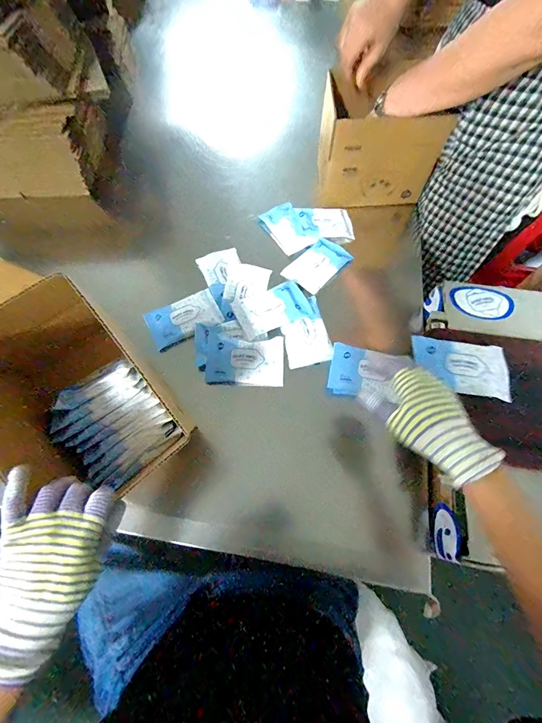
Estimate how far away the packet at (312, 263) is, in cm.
67.4
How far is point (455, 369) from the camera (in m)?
0.468
